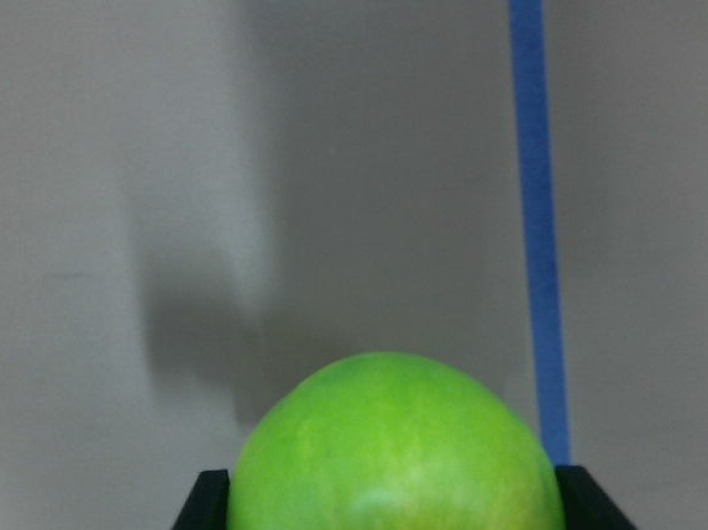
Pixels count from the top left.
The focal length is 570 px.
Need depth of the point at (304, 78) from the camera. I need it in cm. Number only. 16.7
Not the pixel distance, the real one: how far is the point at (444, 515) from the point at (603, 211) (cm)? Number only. 10.9
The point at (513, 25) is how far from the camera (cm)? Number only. 16.9
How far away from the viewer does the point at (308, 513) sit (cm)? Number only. 12.1
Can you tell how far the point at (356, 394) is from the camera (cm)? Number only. 14.3
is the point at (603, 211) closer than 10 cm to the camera no
